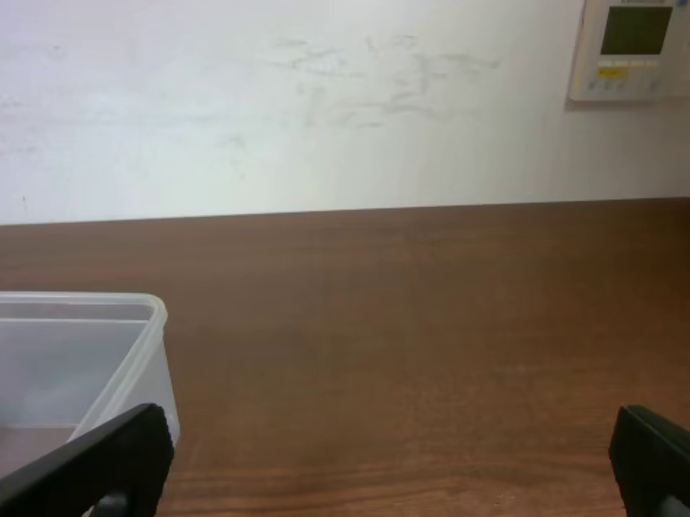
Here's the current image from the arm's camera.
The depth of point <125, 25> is 52 centimeters.
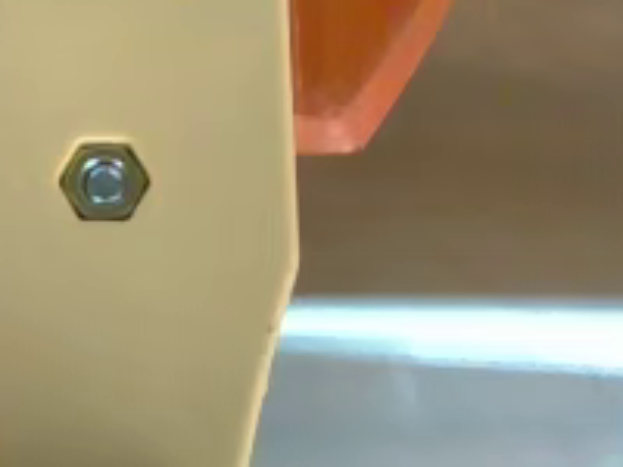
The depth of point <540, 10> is 36 centimeters.
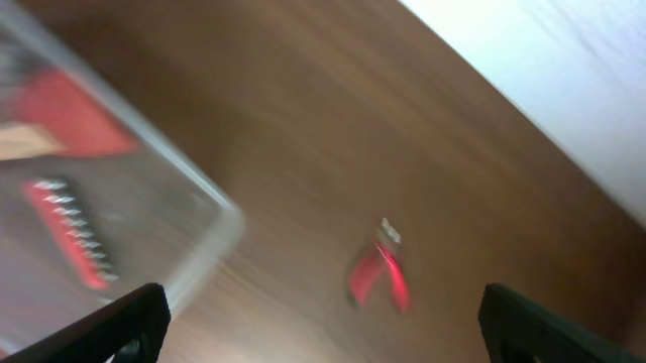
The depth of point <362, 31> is 43 centimeters.
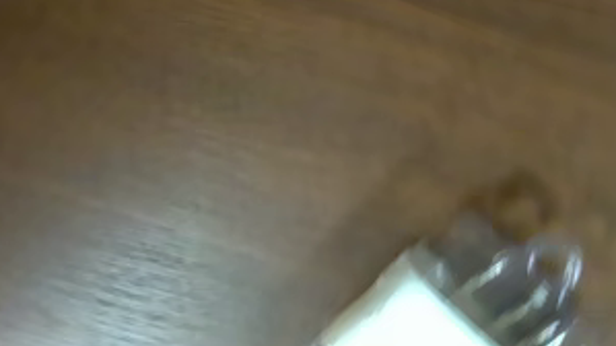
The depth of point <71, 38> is 27 centimeters.
